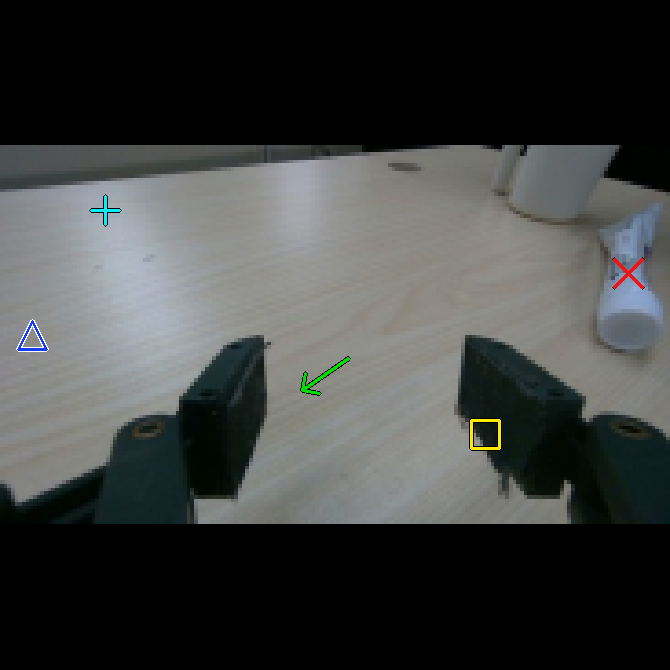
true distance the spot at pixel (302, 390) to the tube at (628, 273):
21 cm
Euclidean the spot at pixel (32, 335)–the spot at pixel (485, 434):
23 cm
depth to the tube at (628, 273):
21 cm
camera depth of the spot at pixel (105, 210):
33 cm
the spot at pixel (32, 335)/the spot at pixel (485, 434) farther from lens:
the spot at pixel (32, 335)
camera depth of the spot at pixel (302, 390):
16 cm
